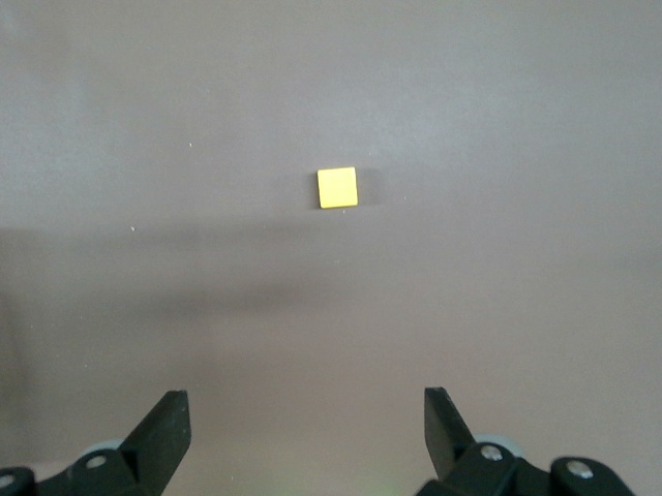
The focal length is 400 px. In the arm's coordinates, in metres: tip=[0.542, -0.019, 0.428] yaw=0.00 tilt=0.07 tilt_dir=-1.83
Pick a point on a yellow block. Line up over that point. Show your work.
Yellow block: at (336, 183)
Going straight down, the gripper lands at: (328, 236)
Gap right in the image ≈ 0.013 m
Gap up in the image ≈ 0.078 m
Image right, in the arm's axes = (cos(yaw), sin(yaw)) = (cos(0.00), sin(0.00)) = (1.000, 0.000)
Image up, in the arm's axes = (-sin(yaw), cos(yaw)) = (0.000, 1.000)
Move = gap right × image right + gap up × image up = 0.013 × (1.000, 0.000) + 0.078 × (0.000, 1.000) = (0.013, 0.078) m
Target = tip + move = (0.542, -0.019) + (0.013, 0.078) = (0.555, 0.059) m
Length of the move = √(0.013² + 0.078²) = 0.079 m
Lined up to begin with (within 0.02 m)? 0.079 ≥ 0.02, so no
